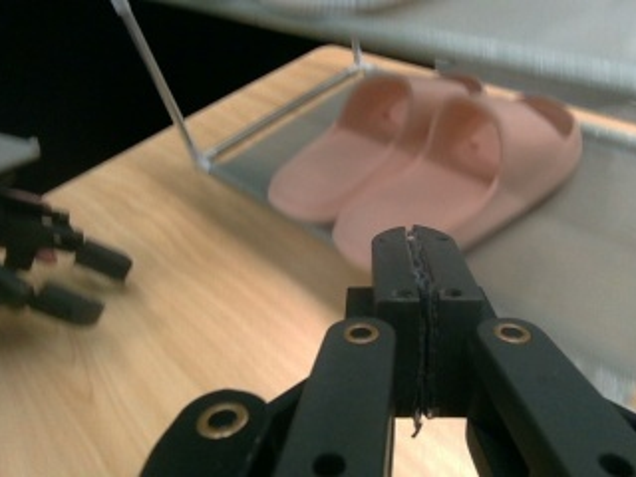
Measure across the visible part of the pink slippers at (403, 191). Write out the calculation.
Physical span: about 17.3 cm
Opposite edges: (344, 256), (492, 97)
Span in pixels = sqrt((492 - 344)^2 + (256 - 97)^2) = 217 px
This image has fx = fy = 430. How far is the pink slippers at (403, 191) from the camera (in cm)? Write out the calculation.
Depth = focal length * physical span / span in pixels = 430 * 17.3 / 217 = 34.3 cm
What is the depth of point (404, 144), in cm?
38.7
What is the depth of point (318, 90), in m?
0.560
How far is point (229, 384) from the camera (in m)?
0.290
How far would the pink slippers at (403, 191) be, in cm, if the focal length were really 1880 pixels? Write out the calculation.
Depth = focal length * physical span / span in pixels = 1880 * 17.3 / 217 = 149.9 cm
